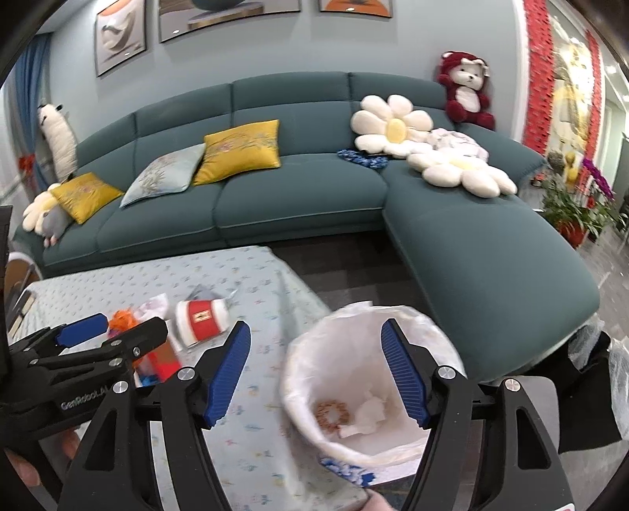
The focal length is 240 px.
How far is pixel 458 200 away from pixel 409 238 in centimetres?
25.3

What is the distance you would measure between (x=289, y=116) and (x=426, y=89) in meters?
0.939

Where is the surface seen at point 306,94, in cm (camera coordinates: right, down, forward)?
(-5.7, -100.4, 119.4)

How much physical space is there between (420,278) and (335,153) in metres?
0.910

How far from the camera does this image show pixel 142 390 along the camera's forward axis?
0.228 ft

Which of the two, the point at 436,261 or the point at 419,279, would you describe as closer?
the point at 436,261

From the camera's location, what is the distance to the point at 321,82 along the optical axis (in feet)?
3.817

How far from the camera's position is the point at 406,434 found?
1.113ft

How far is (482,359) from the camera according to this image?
0.405 meters

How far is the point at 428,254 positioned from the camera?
63.4 cm

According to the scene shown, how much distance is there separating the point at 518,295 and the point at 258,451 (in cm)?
63.4

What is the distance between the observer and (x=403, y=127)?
3.920ft

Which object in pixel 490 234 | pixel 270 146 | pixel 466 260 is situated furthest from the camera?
pixel 270 146

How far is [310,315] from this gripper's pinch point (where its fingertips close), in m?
0.471

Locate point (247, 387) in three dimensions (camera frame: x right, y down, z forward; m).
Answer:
(-0.101, 0.179, 0.315)

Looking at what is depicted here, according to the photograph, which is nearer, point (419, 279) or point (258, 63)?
point (419, 279)

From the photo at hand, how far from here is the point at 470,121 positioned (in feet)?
3.990

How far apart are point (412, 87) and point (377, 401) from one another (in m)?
1.681

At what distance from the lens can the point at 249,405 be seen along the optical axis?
29.4 cm

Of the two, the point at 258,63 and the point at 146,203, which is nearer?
the point at 146,203

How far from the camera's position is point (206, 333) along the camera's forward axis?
1.204 ft

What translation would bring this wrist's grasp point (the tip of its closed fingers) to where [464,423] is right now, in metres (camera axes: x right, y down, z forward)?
(0.044, 0.012, -0.077)

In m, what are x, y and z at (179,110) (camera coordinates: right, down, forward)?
(-0.850, -0.961, 1.125)

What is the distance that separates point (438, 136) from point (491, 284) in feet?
3.573

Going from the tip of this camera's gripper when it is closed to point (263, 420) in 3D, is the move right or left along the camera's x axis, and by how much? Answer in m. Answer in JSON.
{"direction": "left", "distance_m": 0.072}

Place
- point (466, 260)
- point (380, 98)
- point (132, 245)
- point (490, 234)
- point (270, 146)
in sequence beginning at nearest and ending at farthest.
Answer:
point (466, 260) < point (490, 234) < point (132, 245) < point (270, 146) < point (380, 98)

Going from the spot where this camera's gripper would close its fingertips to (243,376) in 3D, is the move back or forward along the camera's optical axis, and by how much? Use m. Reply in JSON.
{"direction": "forward", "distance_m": 0.199}
